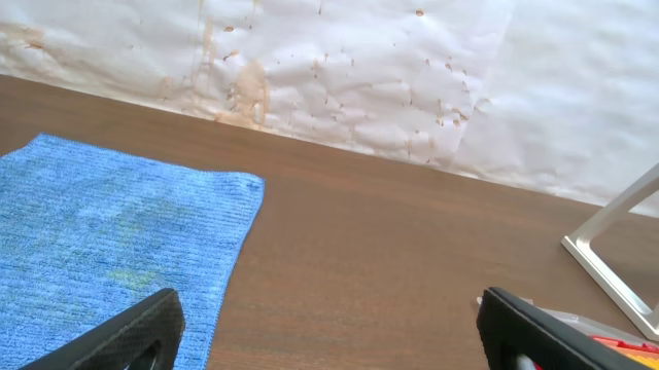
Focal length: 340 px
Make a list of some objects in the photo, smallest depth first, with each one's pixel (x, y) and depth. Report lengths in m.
1. blue cloth: [88, 233], 0.308 m
2. silver metal stand: [634, 299], 0.396 m

